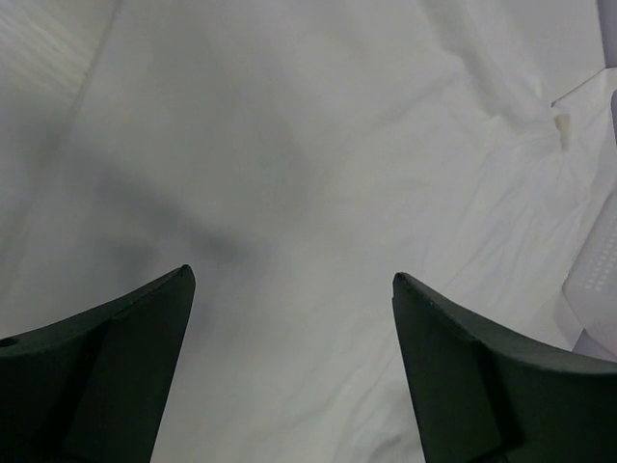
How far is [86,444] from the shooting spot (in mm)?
80

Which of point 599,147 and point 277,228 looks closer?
point 277,228

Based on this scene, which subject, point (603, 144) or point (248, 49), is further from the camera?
point (603, 144)

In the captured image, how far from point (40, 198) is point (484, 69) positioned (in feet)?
1.14

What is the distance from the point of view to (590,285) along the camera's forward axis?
1.904 ft

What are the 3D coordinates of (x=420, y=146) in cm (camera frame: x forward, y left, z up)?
(31.0, -9.4, 7.2)

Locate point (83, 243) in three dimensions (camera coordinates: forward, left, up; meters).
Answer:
(0.186, 0.111, -0.005)

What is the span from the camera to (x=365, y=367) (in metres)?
0.35

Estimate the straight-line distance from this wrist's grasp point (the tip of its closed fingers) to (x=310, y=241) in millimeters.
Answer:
121

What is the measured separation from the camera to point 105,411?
8.6 centimetres

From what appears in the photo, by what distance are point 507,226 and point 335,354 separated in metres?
0.26

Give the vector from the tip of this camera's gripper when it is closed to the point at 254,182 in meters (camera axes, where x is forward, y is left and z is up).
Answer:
(0.082, 0.026, 0.049)

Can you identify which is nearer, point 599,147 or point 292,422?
point 292,422

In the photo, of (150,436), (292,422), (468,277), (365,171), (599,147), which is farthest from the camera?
(599,147)

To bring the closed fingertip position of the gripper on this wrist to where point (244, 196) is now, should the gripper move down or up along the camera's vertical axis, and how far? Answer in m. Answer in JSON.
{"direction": "up", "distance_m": 0.041}

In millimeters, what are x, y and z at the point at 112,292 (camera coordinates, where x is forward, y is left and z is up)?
(200, 104, -31)

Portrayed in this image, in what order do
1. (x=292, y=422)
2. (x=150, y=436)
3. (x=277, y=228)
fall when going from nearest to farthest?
(x=150, y=436) < (x=277, y=228) < (x=292, y=422)

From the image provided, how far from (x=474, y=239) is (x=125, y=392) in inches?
15.03

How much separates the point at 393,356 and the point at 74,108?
330 mm

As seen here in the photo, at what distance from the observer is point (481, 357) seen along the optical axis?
7.4 cm

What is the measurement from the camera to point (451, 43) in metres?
0.30

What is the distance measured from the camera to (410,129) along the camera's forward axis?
298 mm

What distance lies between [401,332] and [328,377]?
20.5 cm

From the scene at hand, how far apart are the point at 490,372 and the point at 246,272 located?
19.1 cm

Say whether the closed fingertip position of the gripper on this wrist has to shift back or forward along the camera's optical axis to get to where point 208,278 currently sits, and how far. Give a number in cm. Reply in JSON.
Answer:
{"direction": "forward", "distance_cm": 8.2}

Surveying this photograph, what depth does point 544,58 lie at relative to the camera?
1.262 ft

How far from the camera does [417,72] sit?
0.936 feet
